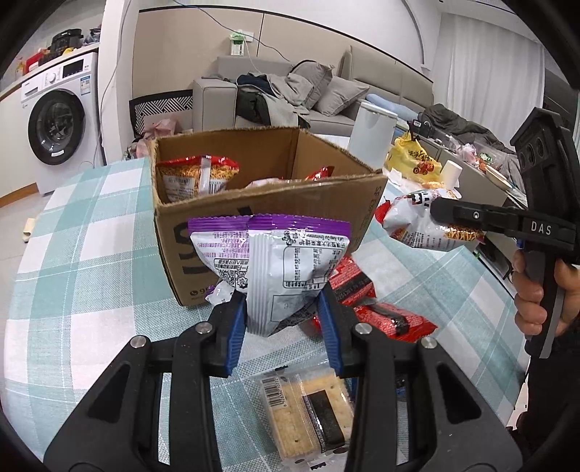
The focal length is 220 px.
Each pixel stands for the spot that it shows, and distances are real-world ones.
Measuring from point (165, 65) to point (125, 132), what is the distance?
2.696 feet

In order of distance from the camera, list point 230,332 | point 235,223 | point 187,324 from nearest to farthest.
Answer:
point 230,332 → point 235,223 → point 187,324

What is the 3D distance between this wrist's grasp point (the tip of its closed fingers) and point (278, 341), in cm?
10.2

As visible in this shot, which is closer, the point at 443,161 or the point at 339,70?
the point at 443,161

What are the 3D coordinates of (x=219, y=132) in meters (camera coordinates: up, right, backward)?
(0.132, -0.090, -0.284)

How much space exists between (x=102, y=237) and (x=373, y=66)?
3460 millimetres

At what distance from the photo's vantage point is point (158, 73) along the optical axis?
1584 millimetres

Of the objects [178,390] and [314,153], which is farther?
[314,153]

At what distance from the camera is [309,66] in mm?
1688

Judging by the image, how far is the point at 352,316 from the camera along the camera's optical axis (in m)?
0.078

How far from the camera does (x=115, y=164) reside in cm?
43.3

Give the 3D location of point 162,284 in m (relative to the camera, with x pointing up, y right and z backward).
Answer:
(-0.068, -0.143, -0.227)

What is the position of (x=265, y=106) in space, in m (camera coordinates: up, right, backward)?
(0.791, -0.120, -1.311)

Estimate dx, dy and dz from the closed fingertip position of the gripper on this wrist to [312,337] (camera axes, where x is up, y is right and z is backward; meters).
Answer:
(-0.077, 0.029, -0.075)

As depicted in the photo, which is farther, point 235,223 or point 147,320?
point 147,320

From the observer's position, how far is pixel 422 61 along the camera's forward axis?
256.9 centimetres

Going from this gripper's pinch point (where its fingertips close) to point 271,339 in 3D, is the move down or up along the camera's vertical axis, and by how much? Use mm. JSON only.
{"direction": "down", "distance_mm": 75}

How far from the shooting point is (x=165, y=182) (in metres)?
0.223

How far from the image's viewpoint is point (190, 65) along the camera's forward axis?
1.675 metres

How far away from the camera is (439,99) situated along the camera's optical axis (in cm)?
284.8

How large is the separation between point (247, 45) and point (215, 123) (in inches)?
53.62

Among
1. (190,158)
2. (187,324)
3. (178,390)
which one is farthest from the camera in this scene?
(190,158)

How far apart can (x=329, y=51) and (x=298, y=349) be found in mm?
3112

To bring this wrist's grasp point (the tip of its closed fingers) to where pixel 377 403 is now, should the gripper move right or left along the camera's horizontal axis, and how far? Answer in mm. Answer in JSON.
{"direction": "right", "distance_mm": 24}

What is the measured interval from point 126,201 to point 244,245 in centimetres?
36.8

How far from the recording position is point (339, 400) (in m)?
0.144

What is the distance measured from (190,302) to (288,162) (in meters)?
0.269
